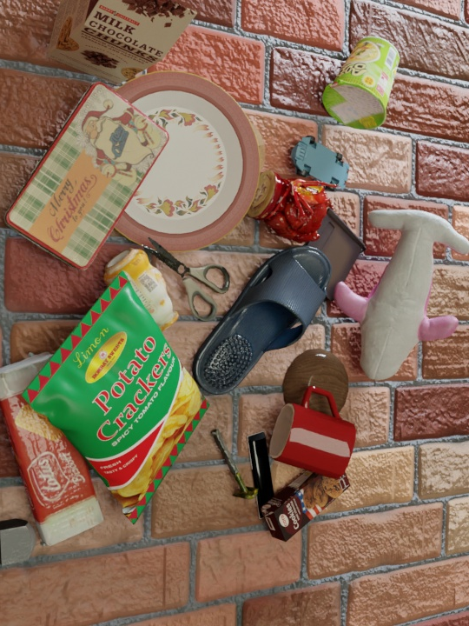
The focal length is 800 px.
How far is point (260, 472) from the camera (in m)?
1.141
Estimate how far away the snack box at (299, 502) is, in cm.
116.7
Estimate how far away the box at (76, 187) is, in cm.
95.8
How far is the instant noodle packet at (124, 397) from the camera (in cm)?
97.2
